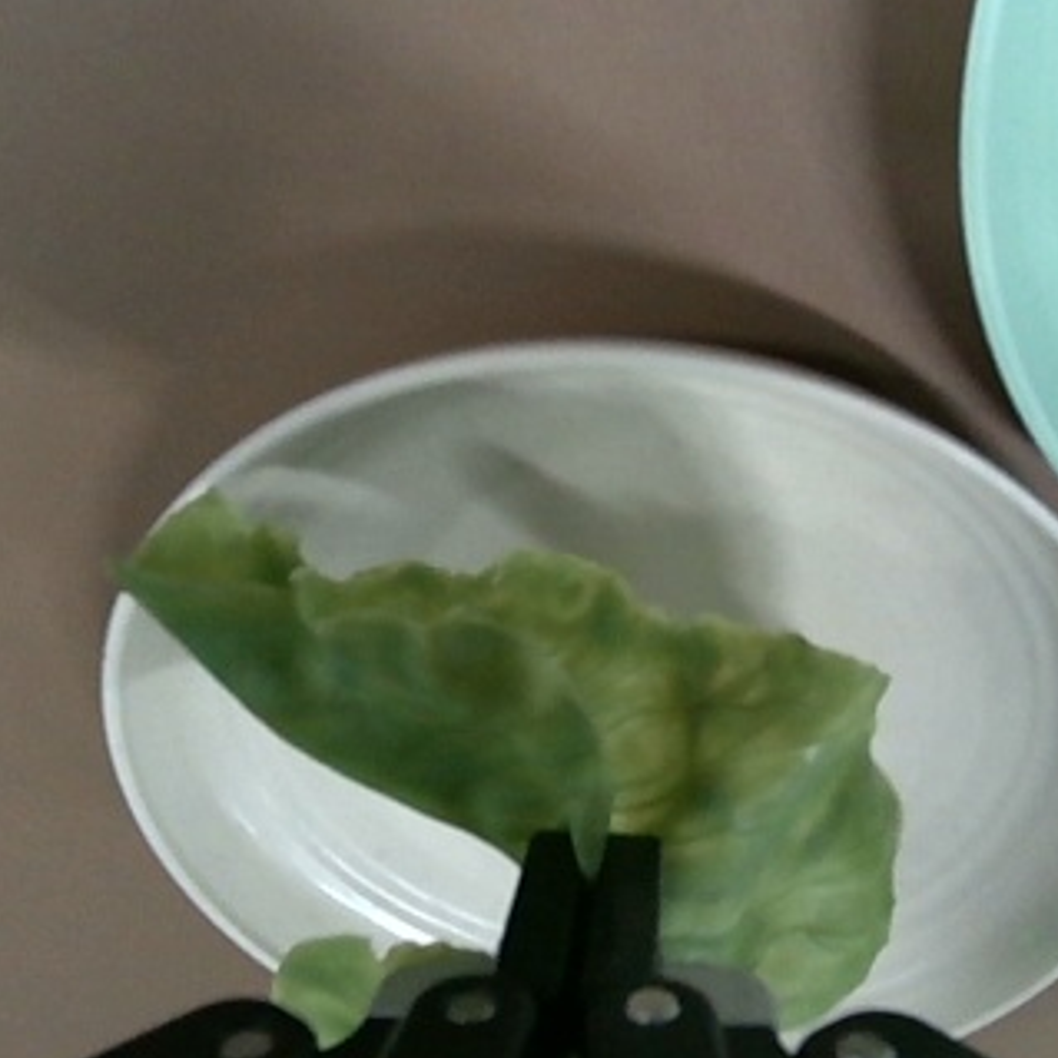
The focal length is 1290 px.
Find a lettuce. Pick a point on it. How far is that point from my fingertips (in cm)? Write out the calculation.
Where the fingertips would meet: pixel (593, 947), depth: about 16.4 cm
Lettuce: pixel (519, 698), depth: about 15.5 cm
Ahead = object depth - fingertip depth = 15.5 - 16.4 = -0.9 cm
Right of the fingertips: about -0.8 cm
Down from the fingertips: about -3.4 cm
Straight-line distance = sqrt(ahead^2 + right^2 + down^2) = sqrt((-0.9)^2 + (-0.8)^2 + (-3.4)^2) = 3.6 cm
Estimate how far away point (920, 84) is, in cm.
18.8
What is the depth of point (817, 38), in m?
0.19
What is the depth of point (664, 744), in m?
0.16
